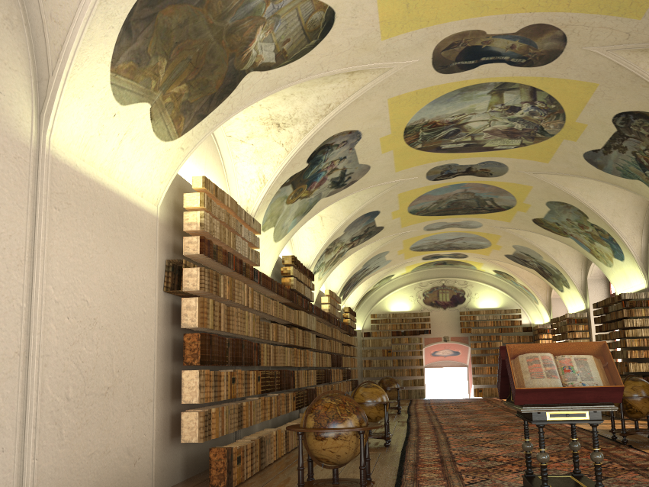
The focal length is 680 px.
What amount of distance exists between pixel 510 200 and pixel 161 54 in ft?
55.8

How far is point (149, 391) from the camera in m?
9.51

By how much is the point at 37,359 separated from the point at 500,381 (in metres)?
5.96

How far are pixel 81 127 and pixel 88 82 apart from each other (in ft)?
1.68

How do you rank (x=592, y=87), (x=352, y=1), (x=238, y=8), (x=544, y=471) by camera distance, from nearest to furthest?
(x=544, y=471), (x=238, y=8), (x=352, y=1), (x=592, y=87)

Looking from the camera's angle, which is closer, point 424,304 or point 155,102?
point 155,102

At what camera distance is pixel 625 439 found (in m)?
14.2

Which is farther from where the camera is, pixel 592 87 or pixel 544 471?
pixel 592 87

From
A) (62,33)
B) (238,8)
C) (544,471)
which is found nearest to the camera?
(62,33)

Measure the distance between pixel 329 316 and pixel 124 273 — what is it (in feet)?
55.7

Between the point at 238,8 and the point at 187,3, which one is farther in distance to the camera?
the point at 238,8

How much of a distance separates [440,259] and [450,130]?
2064cm

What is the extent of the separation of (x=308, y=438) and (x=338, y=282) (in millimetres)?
21366

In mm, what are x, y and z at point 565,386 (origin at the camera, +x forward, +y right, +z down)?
(7905, 2846, 1689)

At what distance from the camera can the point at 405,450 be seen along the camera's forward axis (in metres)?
13.9

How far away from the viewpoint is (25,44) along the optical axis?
23.1 ft

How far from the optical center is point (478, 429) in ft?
59.5

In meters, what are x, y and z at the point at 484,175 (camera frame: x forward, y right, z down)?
(20.76, 4.93, -2.08)

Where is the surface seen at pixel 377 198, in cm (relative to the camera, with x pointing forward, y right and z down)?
(2115, 167, -142)

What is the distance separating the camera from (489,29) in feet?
38.8

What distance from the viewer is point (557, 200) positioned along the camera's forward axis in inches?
848

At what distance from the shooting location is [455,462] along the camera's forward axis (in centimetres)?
1189

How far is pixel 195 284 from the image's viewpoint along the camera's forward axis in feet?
34.2
